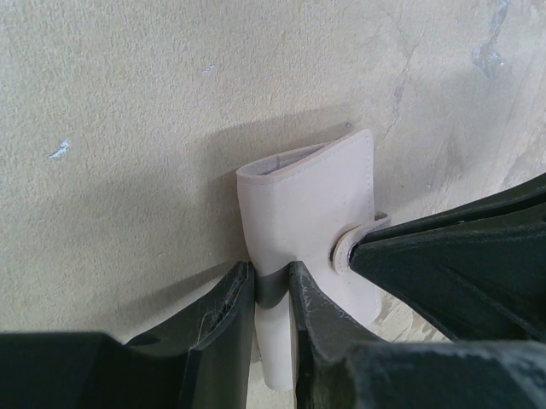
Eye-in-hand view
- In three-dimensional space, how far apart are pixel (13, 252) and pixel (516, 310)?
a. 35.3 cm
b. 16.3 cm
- b. 16.3 cm
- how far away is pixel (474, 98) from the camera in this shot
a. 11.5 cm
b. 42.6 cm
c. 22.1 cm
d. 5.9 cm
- c. 22.1 cm
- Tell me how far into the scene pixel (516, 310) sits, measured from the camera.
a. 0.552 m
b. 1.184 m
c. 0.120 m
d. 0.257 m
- c. 0.120 m
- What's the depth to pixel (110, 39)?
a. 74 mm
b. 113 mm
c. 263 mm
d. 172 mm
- b. 113 mm
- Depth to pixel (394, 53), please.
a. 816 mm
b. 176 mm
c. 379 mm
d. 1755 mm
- b. 176 mm
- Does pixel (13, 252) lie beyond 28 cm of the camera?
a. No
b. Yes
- a. No
